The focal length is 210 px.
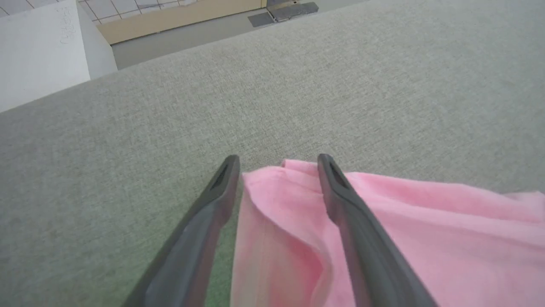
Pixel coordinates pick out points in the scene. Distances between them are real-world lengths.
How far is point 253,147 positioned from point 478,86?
7.63 inches

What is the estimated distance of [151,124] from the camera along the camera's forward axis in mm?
123

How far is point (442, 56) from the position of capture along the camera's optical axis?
0.172 meters

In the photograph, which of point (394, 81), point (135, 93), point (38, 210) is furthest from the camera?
point (394, 81)

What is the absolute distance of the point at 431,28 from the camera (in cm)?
18.4

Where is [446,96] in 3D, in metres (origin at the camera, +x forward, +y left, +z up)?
(0.156, -0.135, 0.038)

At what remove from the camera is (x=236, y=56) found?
15.4 cm

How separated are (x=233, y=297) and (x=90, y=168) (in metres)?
0.099

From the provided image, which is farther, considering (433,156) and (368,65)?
(368,65)

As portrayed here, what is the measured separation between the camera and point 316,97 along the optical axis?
0.145 m

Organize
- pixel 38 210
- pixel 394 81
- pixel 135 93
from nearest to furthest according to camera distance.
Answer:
pixel 38 210 < pixel 135 93 < pixel 394 81

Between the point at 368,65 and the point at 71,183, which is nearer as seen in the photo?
the point at 71,183

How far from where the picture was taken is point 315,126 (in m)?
0.135

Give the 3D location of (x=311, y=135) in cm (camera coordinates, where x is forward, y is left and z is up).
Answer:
(13.2, -2.5, 0.6)

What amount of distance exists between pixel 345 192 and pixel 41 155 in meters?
0.160

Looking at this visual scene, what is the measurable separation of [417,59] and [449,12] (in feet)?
0.338

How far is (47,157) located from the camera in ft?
0.360

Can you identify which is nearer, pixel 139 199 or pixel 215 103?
pixel 139 199

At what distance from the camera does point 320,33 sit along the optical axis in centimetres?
17.2

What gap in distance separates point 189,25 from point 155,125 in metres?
0.618

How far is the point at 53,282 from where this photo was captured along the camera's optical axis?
3.46 inches

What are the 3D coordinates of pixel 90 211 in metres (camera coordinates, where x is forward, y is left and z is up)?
(0.101, 0.091, -0.033)

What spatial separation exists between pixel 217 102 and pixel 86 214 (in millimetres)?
91
